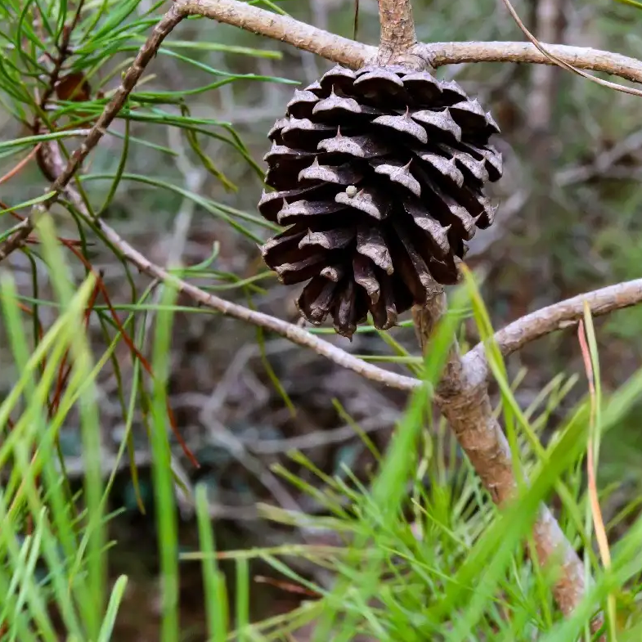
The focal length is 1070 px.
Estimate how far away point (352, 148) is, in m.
0.228
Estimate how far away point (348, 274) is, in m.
0.239
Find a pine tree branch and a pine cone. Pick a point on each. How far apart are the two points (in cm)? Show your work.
Pine tree branch: pixel (248, 312), depth ≈ 28.1 cm
Pine cone: pixel (377, 190), depth ≈ 23.6 cm
Offset in the image plane ≈ 4.8 cm
Depth offset = 28.1 - 23.6 = 4.5 cm
Straight-line distance = √(offset in the image plane² + depth offset²) = √(4.8² + 4.5²) = 6.6 cm
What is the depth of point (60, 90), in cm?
31.3
